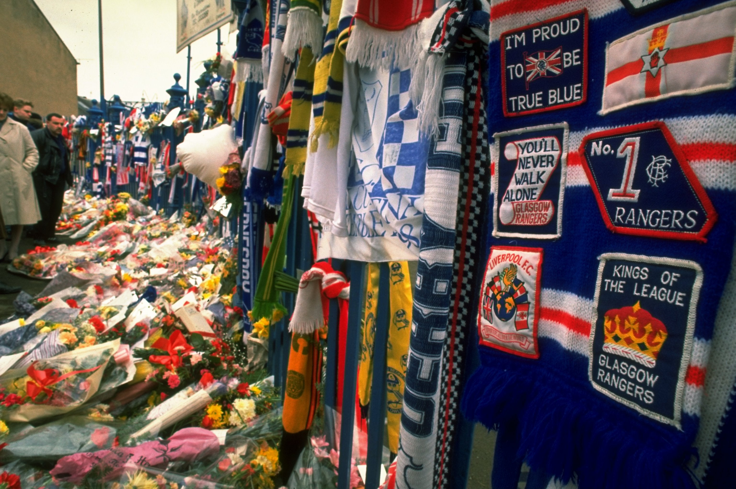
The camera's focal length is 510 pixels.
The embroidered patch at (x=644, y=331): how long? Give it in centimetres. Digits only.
9.5

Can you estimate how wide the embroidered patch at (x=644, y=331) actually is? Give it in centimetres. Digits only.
6.1

